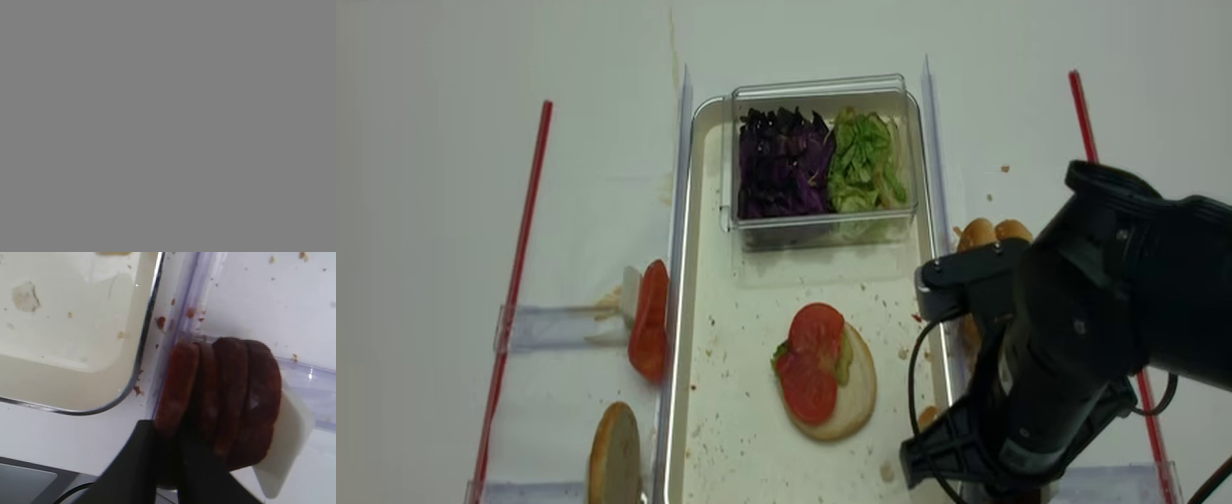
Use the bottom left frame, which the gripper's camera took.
depth of the surface at <198, 253> (millimeters)	145
lens-to-surface at <214, 395> distance (millimeters)	113
the surface at <247, 484> camera distance (millimeters)	209
the tray @ <51, 387> z distance from camera (millimeters)	161
the patties @ <178, 387> depth (millimeters)	108
